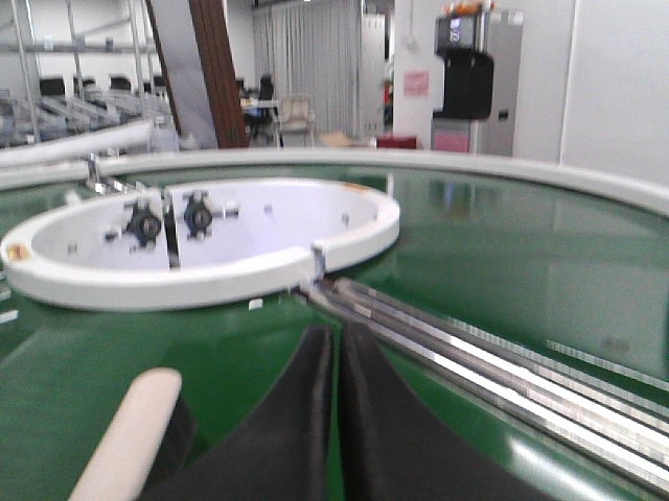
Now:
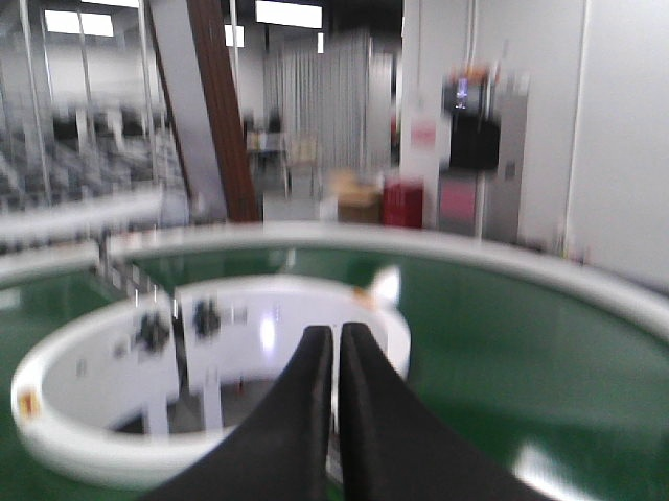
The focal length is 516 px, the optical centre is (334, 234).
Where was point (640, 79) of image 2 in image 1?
[634, 14]
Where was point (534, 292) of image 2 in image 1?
[527, 185]
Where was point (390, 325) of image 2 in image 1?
[381, 202]
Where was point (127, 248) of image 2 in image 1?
[117, 162]
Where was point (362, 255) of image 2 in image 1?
[354, 170]
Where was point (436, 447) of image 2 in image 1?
on the gripper
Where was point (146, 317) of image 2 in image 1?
[137, 204]
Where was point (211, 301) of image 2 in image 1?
[203, 193]
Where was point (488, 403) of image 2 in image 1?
[480, 253]
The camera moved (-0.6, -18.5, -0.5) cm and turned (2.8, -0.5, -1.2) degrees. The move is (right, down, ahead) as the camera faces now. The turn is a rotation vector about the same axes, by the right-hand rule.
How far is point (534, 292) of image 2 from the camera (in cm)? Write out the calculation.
In image 1: (527, 185)
Lens distortion: small
Corrected for the turn = (527, 185) rotated by (-2.8, 0.5, 1.2) degrees = (532, 214)
Parallax in y = 214 - 292 = -78 px
Pixels from centre = 214 - 234 = -20 px
Depth = (focal length × move down - pixels from centre × move ahead) / parallax = (516 × (-18.5) - (-20) × (-0.5)) / (-78) = (-9546 - 10) / (-78) = -9556 / (-78) = 122.5 cm
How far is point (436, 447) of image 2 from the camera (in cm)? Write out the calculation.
In image 1: it moves with the camera, so can't triangulate
Depth ≈ 7.1 cm
